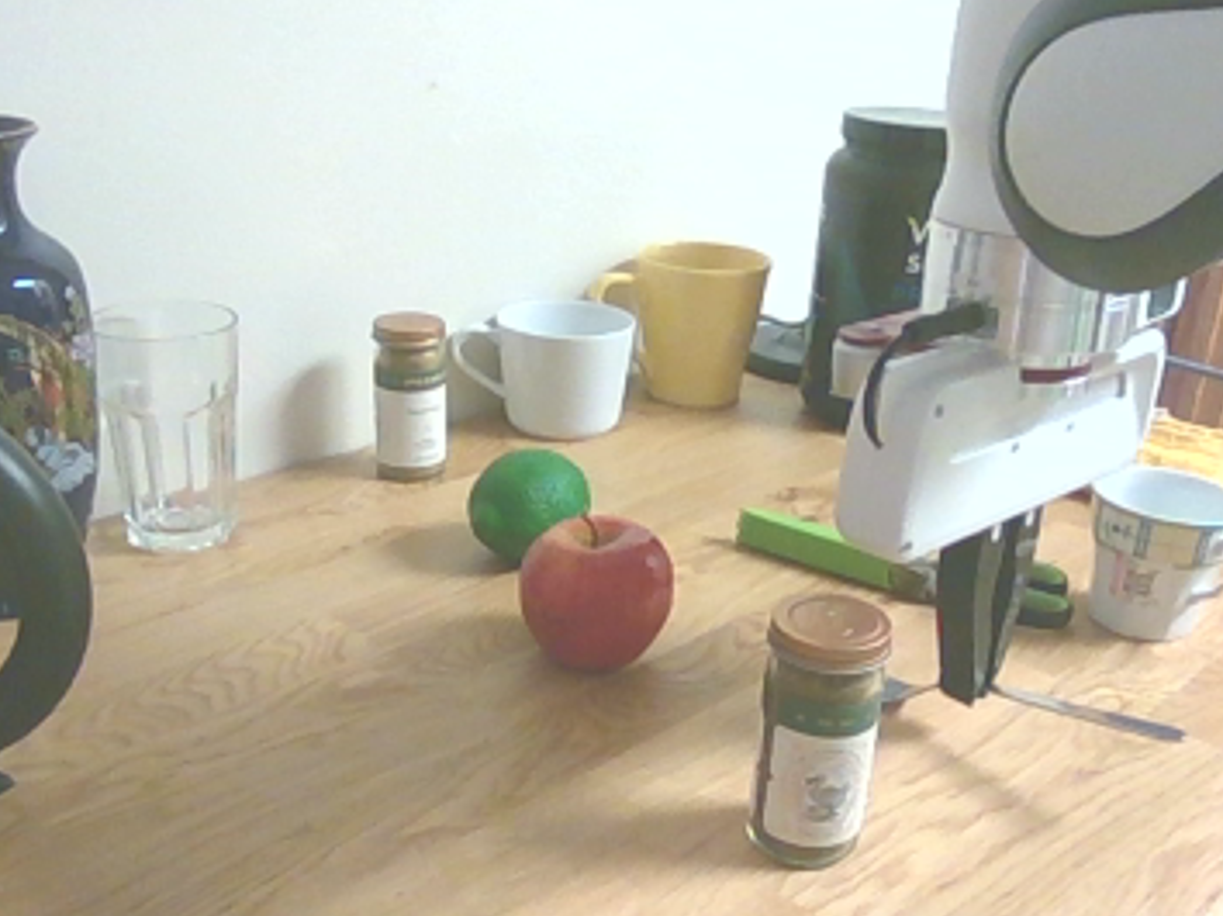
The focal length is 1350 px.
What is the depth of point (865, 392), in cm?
52.6
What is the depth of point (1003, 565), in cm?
61.4
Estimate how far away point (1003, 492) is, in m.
0.58
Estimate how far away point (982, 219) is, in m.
0.54
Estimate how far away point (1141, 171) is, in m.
0.40
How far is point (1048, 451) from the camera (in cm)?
59.4
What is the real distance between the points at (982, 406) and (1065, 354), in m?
0.04
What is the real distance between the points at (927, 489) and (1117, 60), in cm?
18.8
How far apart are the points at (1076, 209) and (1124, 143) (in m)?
0.03
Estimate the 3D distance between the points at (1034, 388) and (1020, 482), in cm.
4.1
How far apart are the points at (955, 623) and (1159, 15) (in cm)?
30.7
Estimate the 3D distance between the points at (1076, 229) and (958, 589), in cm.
23.3
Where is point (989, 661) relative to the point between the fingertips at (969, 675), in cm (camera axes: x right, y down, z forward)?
0.6, -0.8, -1.5
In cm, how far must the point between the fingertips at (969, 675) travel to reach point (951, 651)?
1.9
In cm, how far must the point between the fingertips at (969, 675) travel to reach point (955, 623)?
3.4
